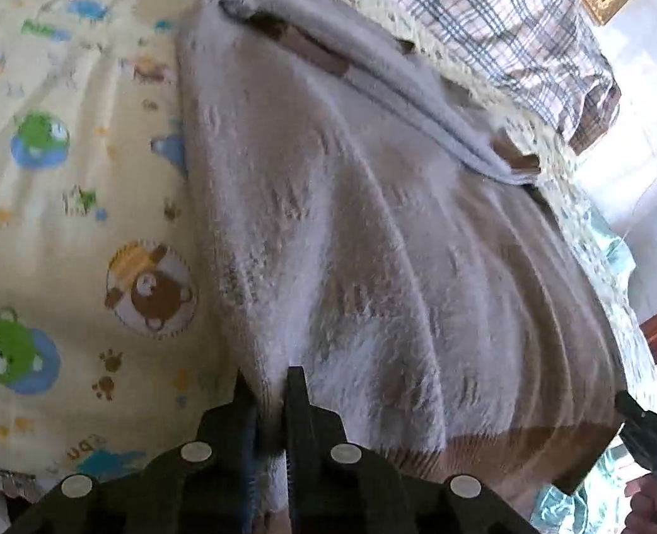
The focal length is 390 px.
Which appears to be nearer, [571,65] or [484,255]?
[484,255]

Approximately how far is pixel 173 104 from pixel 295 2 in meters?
0.188

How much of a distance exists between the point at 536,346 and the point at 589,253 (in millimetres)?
473

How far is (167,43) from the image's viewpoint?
186mm

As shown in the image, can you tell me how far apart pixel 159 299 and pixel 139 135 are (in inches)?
2.66

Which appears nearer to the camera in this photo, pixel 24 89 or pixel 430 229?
pixel 24 89

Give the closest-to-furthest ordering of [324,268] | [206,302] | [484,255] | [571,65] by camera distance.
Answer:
[206,302] → [324,268] → [484,255] → [571,65]

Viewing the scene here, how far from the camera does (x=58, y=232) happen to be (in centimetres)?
10.0

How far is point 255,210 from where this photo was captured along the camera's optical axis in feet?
0.494

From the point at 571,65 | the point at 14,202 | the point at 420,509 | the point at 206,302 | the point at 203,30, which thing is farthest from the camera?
the point at 571,65

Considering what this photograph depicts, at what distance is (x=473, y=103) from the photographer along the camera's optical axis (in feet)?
1.787

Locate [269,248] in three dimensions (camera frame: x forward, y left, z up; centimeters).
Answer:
(14.5, 2.2, 0.7)

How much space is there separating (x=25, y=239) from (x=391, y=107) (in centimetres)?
31.6

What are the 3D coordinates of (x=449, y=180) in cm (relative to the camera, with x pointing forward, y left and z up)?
(33.1, -10.9, 7.6)

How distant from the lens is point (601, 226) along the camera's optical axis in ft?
4.728

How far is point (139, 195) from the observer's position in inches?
4.85

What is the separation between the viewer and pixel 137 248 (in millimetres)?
117

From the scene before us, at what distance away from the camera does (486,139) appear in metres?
0.464

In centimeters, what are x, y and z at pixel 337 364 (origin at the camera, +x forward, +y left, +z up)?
(14.9, -0.4, -3.8)

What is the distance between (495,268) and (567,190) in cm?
71.5

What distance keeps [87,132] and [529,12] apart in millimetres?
911

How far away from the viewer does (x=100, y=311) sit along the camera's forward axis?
0.104 meters

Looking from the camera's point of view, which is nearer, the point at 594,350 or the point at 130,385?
the point at 130,385
